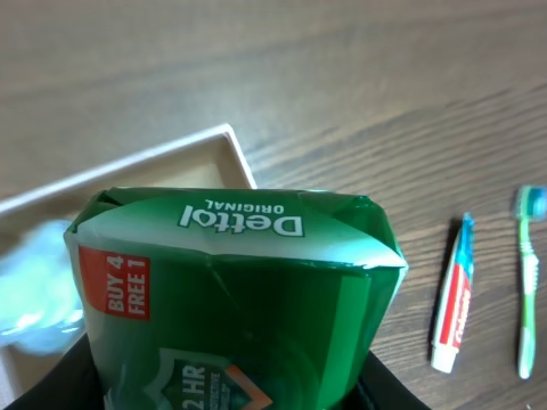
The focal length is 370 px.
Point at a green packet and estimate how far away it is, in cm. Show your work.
Location: (238, 280)
Edges: (82, 298), (391, 298)
Apparent size = 391 − 82 = 309 px
Actual size ≈ 5.0 cm
Distance from the camera = focal length × actual size ÷ apparent size = 370 × 5.0 ÷ 309 = 6.0 cm
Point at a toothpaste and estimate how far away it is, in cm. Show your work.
Location: (452, 311)
Edges: (441, 370), (471, 218)
Apparent size = √((471 − 441)² + (370 − 218)²) = 155 px
Actual size ≈ 14.5 cm
Distance from the camera = focal length × actual size ÷ apparent size = 370 × 14.5 ÷ 155 = 34.6 cm
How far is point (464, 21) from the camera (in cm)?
39.4
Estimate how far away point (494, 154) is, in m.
0.380
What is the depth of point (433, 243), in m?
0.362
